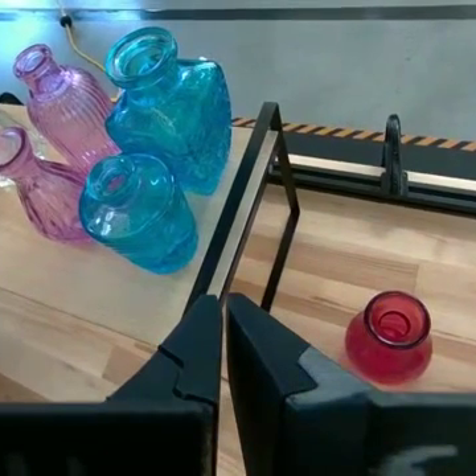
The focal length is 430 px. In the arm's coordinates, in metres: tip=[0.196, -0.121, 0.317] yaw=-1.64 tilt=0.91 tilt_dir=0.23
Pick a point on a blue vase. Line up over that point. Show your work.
Blue vase: pixel (169, 117)
Spot straight below the gripper: (327, 424)
Gap right in the picture ≈ -0.051 m
Gap up in the picture ≈ 0.160 m
Picture right, in the arm's axes = (cos(yaw), sin(yaw)) = (cos(-1.64), sin(-1.64)) = (-0.069, -0.998)
Picture up, in the arm's axes = (-sin(yaw), cos(yaw)) = (0.998, -0.069)
Move = gap right · picture right + gap up · picture up = -0.051 · (-0.069, -0.998) + 0.160 · (0.998, -0.069) = (0.163, 0.040) m
Goal = tip + move = (0.196, -0.121) + (0.163, 0.040) = (0.359, -0.081) m
Length of the move = √(0.163² + 0.040²) = 0.168 m
Lined up to begin with (within 0.02 m)? 0.168 ≥ 0.02, so no
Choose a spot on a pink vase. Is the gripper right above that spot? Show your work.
Pink vase: pixel (70, 105)
Spot straight below the gripper: (327, 424)
Gap right in the picture ≈ -0.130 m
Gap up in the picture ≈ 0.199 m
Picture right, in the arm's axes = (cos(yaw), sin(yaw)) = (cos(-1.64), sin(-1.64)) = (-0.069, -0.998)
Picture up, in the arm's axes = (-sin(yaw), cos(yaw)) = (0.998, -0.069)
Move = gap right · picture right + gap up · picture up = -0.130 · (-0.069, -0.998) + 0.199 · (0.998, -0.069) = (0.208, 0.116) m
Goal = tip + move = (0.196, -0.121) + (0.208, 0.116) = (0.404, -0.005) m
Length of the move = √(0.208² + 0.116²) = 0.238 m
Lined up (within 0.02 m)? 0.238 ≥ 0.02, so no
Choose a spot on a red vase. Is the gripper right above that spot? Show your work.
Red vase: pixel (388, 335)
Spot straight below the gripper: (327, 424)
Gap right in the picture ≈ 0.058 m
Gap up in the picture ≈ 0.053 m
Picture right, in the arm's axes = (cos(yaw), sin(yaw)) = (cos(-1.64), sin(-1.64)) = (-0.069, -0.998)
Picture up, in the arm's axes = (-sin(yaw), cos(yaw)) = (0.998, -0.069)
Move = gap right · picture right + gap up · picture up = 0.058 · (-0.069, -0.998) + 0.053 · (0.998, -0.069) = (0.049, -0.062) m
Goal = tip + move = (0.196, -0.121) + (0.049, -0.062) = (0.245, -0.183) m
Length of the move = √(0.049² + (-0.062)²) = 0.079 m
Lined up (within 0.02 m)? 0.079 ≥ 0.02, so no
